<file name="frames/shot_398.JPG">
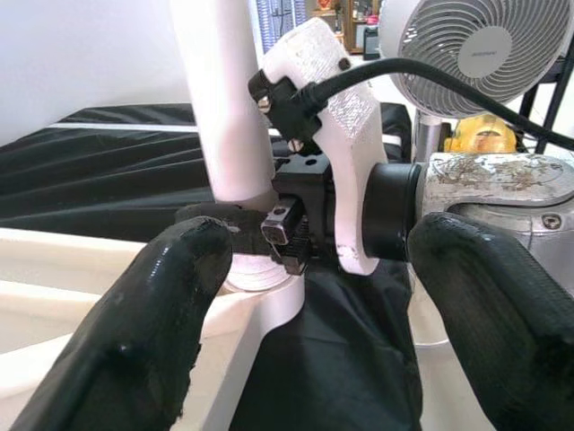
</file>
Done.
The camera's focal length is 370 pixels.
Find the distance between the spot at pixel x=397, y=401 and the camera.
0.235 meters.
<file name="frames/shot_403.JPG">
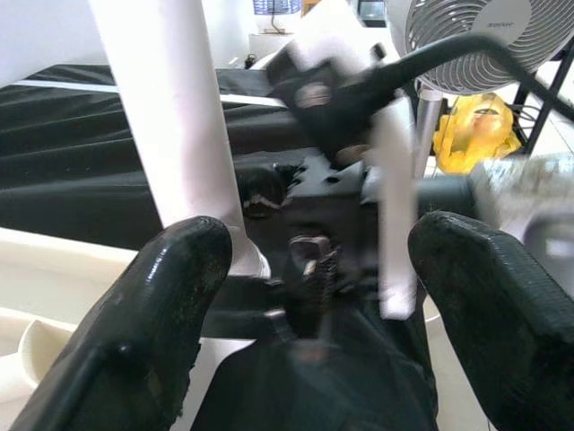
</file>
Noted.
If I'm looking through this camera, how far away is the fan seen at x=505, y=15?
0.410 meters.
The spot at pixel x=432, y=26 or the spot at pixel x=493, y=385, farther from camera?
The spot at pixel x=432, y=26.
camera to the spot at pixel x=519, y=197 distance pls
0.128 meters.
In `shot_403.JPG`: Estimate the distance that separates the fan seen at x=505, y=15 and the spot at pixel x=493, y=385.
0.484 meters.
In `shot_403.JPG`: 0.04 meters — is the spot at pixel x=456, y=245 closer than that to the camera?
No.
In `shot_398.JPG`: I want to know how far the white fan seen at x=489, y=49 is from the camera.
0.493 meters.
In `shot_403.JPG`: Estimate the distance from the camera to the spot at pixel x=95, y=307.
0.064 meters.
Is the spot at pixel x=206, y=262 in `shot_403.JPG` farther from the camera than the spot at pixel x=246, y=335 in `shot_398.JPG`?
No.
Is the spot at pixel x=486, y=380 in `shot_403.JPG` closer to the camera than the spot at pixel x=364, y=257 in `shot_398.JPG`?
Yes.
